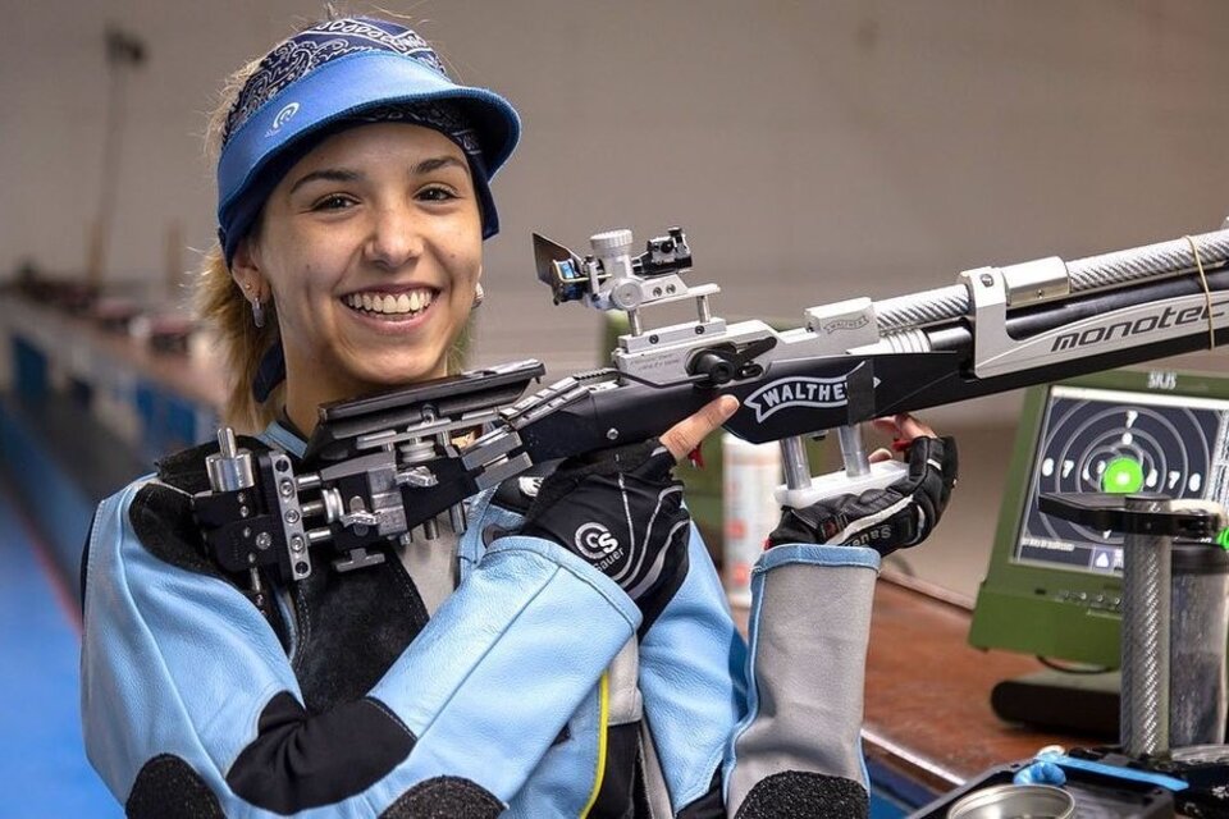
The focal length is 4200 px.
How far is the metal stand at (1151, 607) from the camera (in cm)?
266.9
